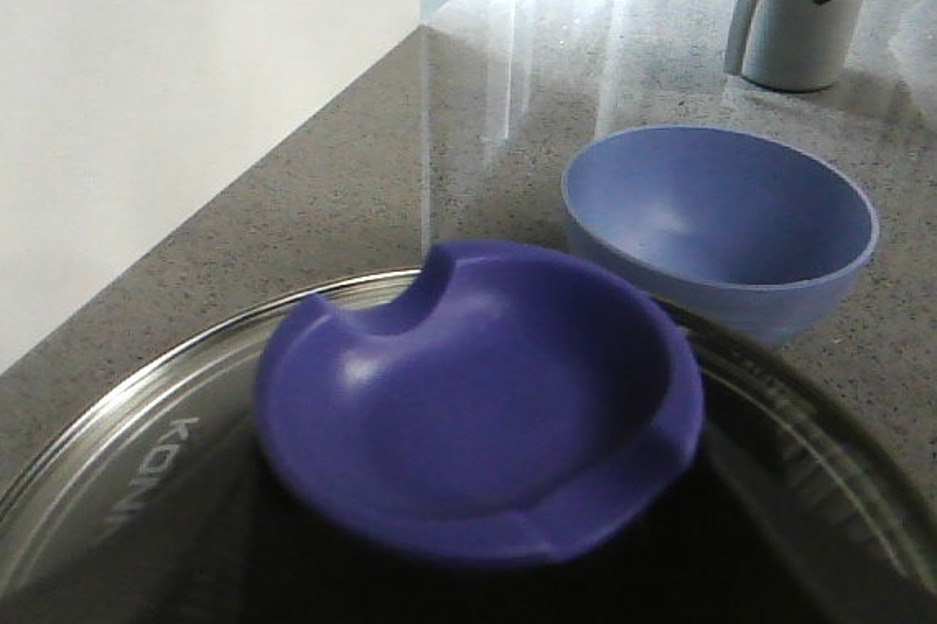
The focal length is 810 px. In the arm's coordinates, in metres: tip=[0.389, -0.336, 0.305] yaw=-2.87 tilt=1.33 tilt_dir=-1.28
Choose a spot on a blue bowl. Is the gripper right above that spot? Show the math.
Blue bowl: pixel (733, 224)
Going straight down, the gripper lands at: (477, 463)
Error right in the image ≈ 0.141 m
Error up in the image ≈ 0.302 m
Image right, in the arm's axes = (cos(yaw), sin(yaw)) = (cos(-2.87), sin(-2.87)) = (-0.963, -0.268)
Image up, in the arm's axes = (-sin(yaw), cos(yaw)) = (0.268, -0.963)
Move = error right × image right + error up × image up = 0.141 × (-0.963, -0.268) + 0.302 × (0.268, -0.963) = (-0.055, -0.329) m
Target = tip + move = (0.389, -0.336) + (-0.055, -0.329) = (0.334, -0.665) m
Distance to move = √((-0.055)² + (-0.329)²) = 0.334 m
Lined up (within 0.02 m)? 0.334 ≥ 0.02, so no
